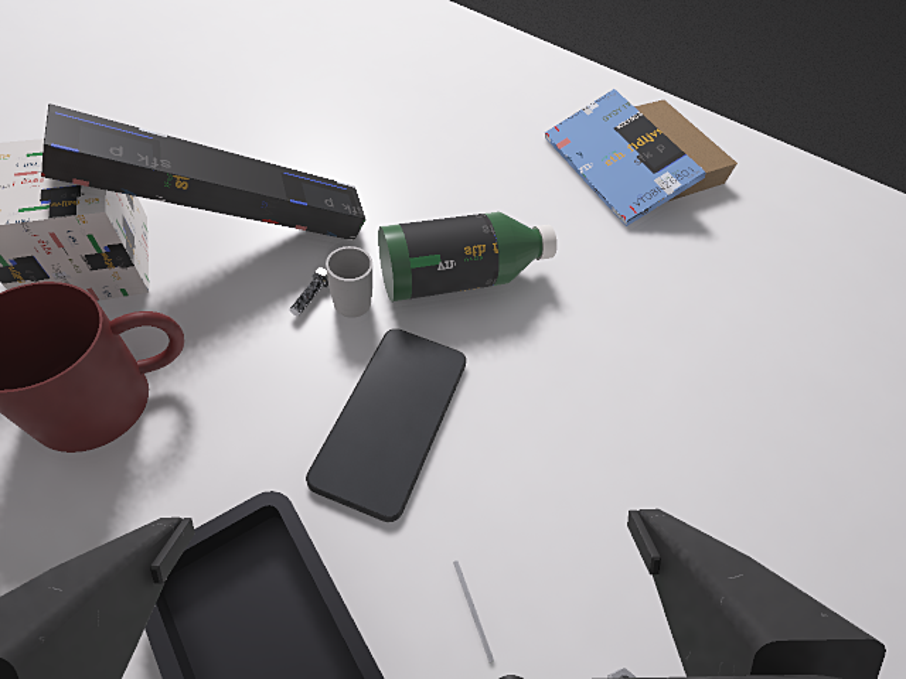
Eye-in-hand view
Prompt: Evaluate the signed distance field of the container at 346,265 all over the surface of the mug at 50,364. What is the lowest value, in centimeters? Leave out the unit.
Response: 11.1

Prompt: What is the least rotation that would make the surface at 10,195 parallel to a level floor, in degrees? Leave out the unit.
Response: 0

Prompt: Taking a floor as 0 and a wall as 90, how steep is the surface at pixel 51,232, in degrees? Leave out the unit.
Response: 90

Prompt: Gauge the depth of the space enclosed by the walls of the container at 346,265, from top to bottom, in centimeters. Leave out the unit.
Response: 4.8

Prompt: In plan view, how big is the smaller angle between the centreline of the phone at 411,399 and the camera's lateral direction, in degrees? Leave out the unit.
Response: 70

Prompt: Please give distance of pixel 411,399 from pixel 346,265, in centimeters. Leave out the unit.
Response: 12.7

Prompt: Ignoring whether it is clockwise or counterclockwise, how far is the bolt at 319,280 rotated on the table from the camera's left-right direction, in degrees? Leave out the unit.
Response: 66

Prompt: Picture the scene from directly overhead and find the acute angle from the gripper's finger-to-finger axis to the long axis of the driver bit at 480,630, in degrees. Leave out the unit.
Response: 70

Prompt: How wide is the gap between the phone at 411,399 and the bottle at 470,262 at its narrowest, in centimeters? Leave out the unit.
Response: 2.3

